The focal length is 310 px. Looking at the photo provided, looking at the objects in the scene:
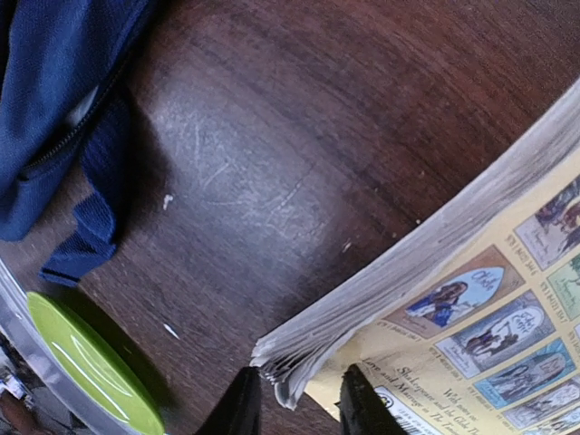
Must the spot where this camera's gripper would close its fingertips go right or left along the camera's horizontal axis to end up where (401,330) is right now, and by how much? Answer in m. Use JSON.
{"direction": "right", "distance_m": 0.028}

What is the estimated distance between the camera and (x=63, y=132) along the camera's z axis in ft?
0.24

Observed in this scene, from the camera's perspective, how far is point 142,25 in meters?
0.07

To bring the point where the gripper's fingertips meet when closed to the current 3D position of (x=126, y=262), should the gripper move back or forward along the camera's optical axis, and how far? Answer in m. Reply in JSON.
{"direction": "forward", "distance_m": 0.027}

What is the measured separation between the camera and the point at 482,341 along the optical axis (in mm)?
71

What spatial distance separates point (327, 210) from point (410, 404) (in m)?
0.08

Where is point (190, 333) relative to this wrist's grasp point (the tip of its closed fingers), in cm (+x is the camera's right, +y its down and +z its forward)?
(-4.7, -0.3, 3.0)

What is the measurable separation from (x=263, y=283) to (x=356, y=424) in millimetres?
51

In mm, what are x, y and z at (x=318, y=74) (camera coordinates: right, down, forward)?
(5, -32, 65)

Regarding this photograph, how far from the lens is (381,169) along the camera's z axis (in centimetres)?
6.9

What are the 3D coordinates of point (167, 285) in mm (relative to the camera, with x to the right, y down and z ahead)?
(-51, 28, 114)

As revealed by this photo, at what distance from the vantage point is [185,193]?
0.300 feet

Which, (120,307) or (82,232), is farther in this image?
(120,307)

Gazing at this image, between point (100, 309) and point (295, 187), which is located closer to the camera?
point (295, 187)

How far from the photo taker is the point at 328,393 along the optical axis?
101mm

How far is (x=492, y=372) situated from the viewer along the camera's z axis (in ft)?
0.24

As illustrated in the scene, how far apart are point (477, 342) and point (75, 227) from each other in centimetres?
17.2

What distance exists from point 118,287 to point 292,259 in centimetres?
9.9

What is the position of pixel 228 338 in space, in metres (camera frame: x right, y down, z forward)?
(-0.026, 0.049, 0.114)

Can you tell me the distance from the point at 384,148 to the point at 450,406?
3.63 inches

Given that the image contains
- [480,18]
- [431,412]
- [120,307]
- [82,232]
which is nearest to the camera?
[480,18]

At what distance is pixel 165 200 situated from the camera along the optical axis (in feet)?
0.31

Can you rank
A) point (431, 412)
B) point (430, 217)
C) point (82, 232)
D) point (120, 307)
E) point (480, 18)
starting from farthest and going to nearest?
point (120, 307) → point (82, 232) → point (431, 412) → point (430, 217) → point (480, 18)

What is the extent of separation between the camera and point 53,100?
62 millimetres

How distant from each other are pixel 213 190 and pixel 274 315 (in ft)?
0.15

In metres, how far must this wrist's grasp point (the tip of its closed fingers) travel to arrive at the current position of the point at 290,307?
0.03

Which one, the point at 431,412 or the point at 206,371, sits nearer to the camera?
the point at 431,412
